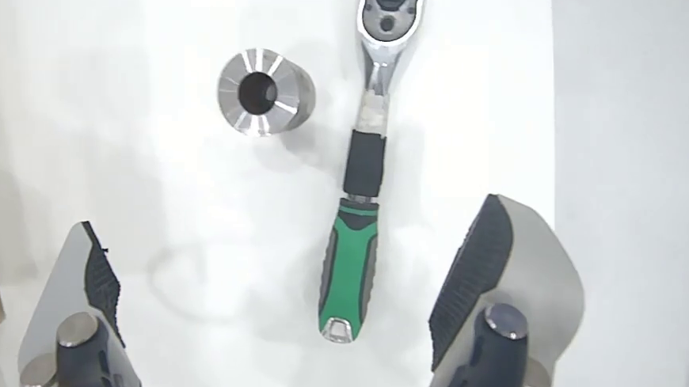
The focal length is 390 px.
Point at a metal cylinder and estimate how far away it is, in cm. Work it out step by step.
Pixel: (264, 92)
Edge pixels: (266, 49), (266, 134)
Apparent size = 134 - 49 = 85 px
Actual size: about 3.8 cm
Depth = focal length * actual size / apparent size = 390 * 3.8 / 85 = 17.4 cm
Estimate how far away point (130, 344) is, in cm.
28.0
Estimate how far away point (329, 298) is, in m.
0.22
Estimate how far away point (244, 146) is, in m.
0.23
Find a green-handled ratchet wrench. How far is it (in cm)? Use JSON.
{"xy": [390, 5], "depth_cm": 18.1}
